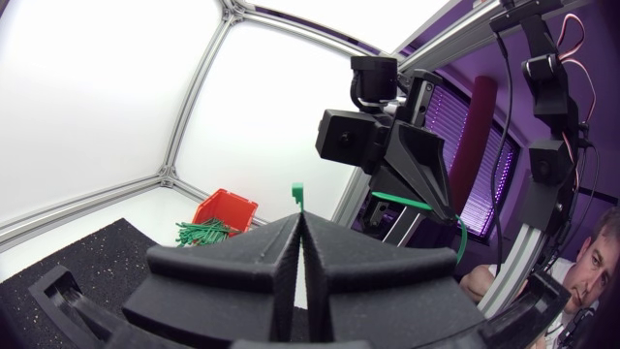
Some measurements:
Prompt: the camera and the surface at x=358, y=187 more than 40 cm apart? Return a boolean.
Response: true

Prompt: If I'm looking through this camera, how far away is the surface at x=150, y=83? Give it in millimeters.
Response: 535

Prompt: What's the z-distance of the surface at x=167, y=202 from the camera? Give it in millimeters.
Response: 665

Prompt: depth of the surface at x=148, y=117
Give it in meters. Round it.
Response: 0.59

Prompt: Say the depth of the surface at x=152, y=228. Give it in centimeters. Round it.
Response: 49

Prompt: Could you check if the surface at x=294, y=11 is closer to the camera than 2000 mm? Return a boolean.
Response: true

